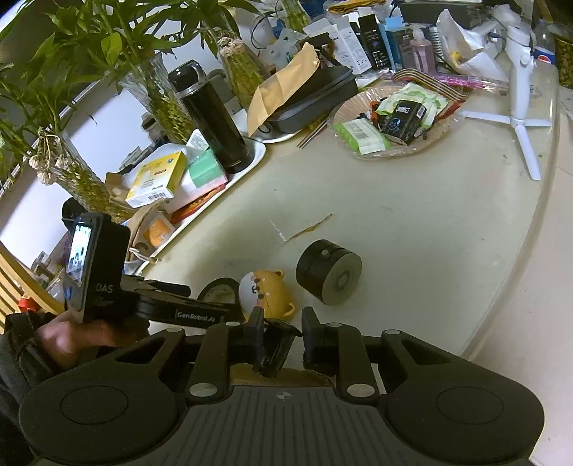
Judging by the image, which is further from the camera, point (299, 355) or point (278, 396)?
point (299, 355)

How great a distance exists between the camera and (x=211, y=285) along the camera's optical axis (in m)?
0.34

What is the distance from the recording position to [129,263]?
41.2 centimetres

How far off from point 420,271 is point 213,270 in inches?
10.97

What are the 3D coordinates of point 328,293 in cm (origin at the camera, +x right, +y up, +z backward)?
(4.4, -4.2, -25.0)

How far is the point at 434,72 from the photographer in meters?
0.43

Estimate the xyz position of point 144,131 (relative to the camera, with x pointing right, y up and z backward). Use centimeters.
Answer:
(-49.4, 42.1, -80.2)

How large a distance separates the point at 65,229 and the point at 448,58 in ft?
4.61

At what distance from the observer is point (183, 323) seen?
21.4 cm

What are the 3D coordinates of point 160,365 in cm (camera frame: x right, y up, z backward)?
(-3.3, -3.1, -6.2)

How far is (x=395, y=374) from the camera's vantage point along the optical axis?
2.67 inches

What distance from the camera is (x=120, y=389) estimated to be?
0.158 feet

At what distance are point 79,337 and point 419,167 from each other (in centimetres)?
44.8

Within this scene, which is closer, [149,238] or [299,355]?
[299,355]

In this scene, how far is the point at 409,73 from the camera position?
0.40 m

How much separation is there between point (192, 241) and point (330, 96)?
1.224 feet

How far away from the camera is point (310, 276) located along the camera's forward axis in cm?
25.3

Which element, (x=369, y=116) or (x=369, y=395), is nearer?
(x=369, y=395)

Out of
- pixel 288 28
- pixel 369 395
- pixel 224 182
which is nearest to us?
pixel 369 395

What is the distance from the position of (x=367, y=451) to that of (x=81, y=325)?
0.23m

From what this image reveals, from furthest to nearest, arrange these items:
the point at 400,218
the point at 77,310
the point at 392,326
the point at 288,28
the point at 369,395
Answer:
the point at 288,28 → the point at 400,218 → the point at 392,326 → the point at 77,310 → the point at 369,395

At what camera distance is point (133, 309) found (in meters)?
0.20

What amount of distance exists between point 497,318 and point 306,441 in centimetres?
26.2
